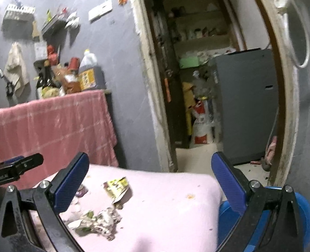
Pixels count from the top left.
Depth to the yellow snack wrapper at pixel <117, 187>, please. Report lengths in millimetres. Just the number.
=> 275
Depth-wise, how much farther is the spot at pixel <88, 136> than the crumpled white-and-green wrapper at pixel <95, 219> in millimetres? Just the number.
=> 368
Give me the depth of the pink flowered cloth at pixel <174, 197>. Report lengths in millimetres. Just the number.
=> 240
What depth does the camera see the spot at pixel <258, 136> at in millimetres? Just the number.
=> 871
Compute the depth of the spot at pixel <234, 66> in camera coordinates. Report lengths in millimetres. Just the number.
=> 790
